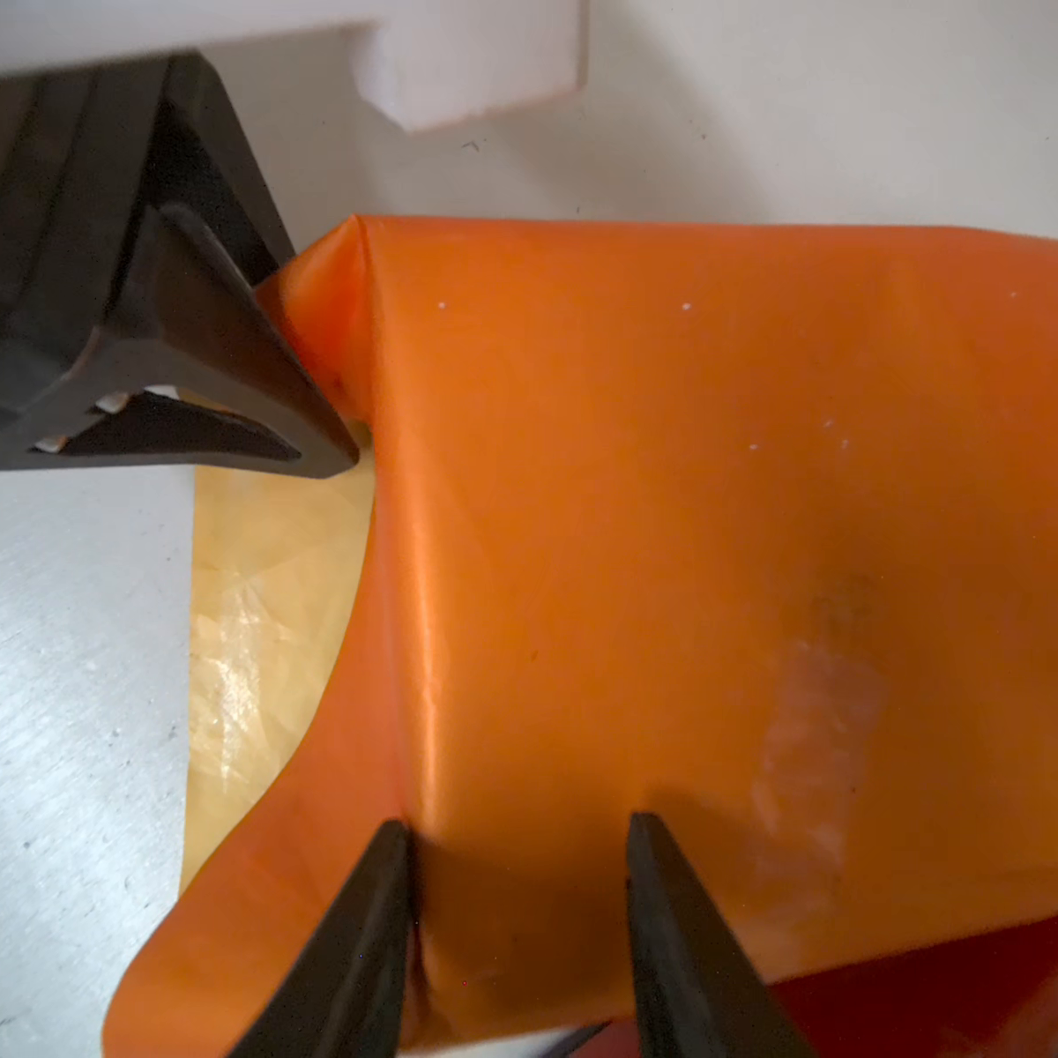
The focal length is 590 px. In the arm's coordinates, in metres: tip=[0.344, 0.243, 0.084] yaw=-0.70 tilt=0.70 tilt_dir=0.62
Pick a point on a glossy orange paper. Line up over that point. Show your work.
Glossy orange paper: at (858, 541)
Spot straight below the gripper: (508, 853)
Error right in the image ≈ 0.065 m
Error up in the image ≈ 0.048 m
Image right, in the arm's axes = (cos(yaw), sin(yaw)) = (cos(-0.70), sin(-0.70)) = (0.765, -0.644)
Image up, in the arm's axes = (-sin(yaw), cos(yaw)) = (0.644, 0.765)
Move = error right × image right + error up × image up = 0.065 × (0.765, -0.644) + 0.048 × (0.644, 0.765) = (0.081, -0.005) m
Goal = tip + move = (0.344, 0.243) + (0.081, -0.005) = (0.425, 0.238) m
Distance to move = √(0.081² + (-0.005)²) = 0.081 m
Lined up to begin with (within 0.02 m)? 0.081 ≥ 0.02, so no
